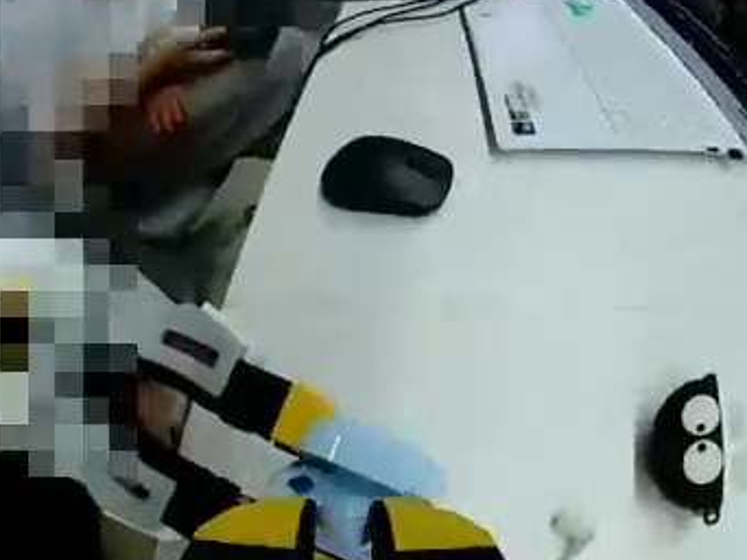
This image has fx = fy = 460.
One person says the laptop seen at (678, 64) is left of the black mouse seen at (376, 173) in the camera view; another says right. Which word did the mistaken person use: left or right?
left
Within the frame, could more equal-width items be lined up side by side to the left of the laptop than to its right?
yes
